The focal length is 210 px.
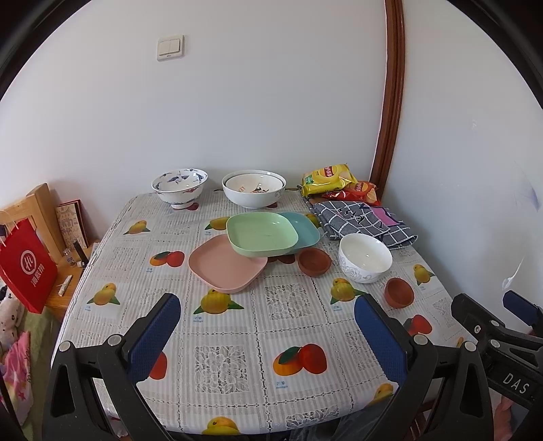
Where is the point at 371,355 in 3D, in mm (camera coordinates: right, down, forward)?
(173, 199, 277)

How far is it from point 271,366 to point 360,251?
31.2 cm

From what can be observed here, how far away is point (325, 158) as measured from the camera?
741 millimetres

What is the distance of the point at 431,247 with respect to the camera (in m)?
0.55

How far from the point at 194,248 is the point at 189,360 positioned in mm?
265

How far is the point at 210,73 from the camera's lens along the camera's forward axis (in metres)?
0.50

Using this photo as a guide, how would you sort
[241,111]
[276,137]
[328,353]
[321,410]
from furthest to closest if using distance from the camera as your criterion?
1. [276,137]
2. [241,111]
3. [328,353]
4. [321,410]

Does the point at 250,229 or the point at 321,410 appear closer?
the point at 321,410

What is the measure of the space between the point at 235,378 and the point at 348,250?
341 millimetres

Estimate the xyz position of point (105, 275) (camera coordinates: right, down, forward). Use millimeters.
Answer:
(-369, 90, 361)

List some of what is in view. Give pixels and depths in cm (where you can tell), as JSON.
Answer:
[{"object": "pink plate", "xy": [225, 264], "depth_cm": 42.2}, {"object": "teal plate", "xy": [305, 229], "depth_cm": 52.5}, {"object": "table", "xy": [271, 366], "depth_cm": 26.6}, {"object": "white bowl", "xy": [364, 257], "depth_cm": 43.6}, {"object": "blue-patterned footed bowl", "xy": [179, 186]}, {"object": "wooden stand", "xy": [40, 210]}]

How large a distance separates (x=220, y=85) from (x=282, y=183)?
1.270 ft

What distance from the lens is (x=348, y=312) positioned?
13.59 inches

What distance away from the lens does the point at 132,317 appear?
29.9 cm

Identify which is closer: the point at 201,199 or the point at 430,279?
the point at 430,279

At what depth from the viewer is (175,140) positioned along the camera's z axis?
23.95 inches

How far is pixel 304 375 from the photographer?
0.835 feet

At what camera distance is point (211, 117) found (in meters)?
0.59
